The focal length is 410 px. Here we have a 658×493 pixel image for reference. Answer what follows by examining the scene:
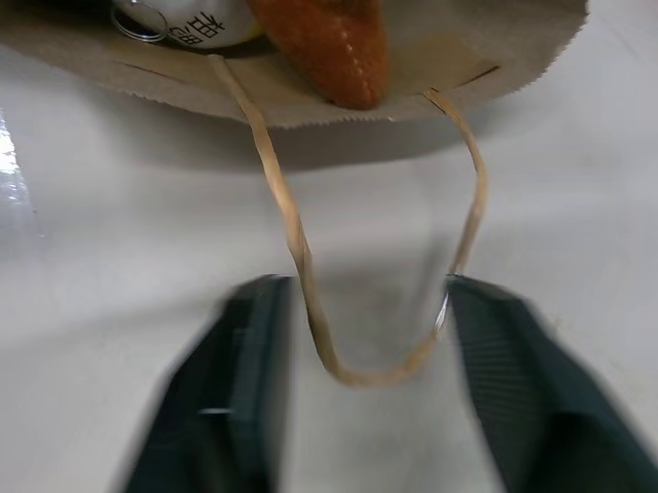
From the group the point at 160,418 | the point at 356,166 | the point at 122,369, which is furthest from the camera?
the point at 356,166

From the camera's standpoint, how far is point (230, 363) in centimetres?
6.4

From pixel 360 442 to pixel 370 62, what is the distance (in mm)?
123

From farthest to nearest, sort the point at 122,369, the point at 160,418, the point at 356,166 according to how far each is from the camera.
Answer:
the point at 356,166 > the point at 122,369 > the point at 160,418

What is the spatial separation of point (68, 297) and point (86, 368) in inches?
0.94

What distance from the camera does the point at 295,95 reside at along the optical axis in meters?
0.158

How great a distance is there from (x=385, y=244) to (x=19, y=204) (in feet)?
0.425

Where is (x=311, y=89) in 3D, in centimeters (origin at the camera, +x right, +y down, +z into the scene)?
(-0.7, -6.3, 16.1)

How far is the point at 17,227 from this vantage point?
133mm

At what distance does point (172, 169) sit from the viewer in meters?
0.153

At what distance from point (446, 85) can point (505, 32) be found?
3.3 cm

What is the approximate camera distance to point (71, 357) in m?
0.121

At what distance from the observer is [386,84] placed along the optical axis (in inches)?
6.16

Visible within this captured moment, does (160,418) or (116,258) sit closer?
(160,418)

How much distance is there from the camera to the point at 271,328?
0.072 meters

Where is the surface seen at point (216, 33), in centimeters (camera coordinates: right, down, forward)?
(-4.2, -8.1, 15.1)

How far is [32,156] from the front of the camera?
144mm

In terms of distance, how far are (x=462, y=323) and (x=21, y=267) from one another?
5.27 inches

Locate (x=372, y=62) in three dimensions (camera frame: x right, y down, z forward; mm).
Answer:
(16, -67, 145)

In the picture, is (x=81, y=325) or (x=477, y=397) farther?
(x=81, y=325)

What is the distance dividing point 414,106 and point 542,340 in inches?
4.25

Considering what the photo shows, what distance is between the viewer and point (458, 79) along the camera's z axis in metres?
0.163
